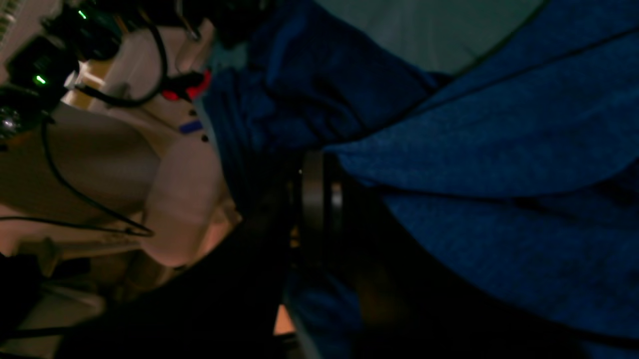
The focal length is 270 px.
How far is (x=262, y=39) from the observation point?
324 millimetres

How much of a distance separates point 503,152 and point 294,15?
25.7cm

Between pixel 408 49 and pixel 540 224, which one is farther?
pixel 408 49

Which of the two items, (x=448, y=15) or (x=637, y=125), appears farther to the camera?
(x=448, y=15)

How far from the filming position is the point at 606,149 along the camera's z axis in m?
0.128

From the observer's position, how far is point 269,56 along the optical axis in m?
0.302

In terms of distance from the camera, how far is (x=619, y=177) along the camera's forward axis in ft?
0.406

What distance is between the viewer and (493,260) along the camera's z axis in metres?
0.143

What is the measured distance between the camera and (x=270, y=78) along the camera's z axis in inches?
11.23

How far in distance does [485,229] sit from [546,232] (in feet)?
0.084

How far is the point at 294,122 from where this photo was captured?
0.259 meters

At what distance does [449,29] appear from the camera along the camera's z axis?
19.4cm

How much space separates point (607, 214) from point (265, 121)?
0.846 feet

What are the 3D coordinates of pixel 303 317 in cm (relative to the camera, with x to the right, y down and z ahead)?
(-1.2, 9.8, 19.4)

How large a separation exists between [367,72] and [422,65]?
0.142 feet

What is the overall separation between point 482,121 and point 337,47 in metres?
0.148

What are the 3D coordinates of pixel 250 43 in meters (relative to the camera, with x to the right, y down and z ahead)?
(-0.086, -0.169, 0.338)

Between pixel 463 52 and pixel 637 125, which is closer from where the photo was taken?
pixel 637 125

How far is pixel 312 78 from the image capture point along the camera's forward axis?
0.832 feet

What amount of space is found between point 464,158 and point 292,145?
0.473 feet

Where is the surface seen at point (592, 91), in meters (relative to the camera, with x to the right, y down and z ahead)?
(0.139, -0.045, 0.137)
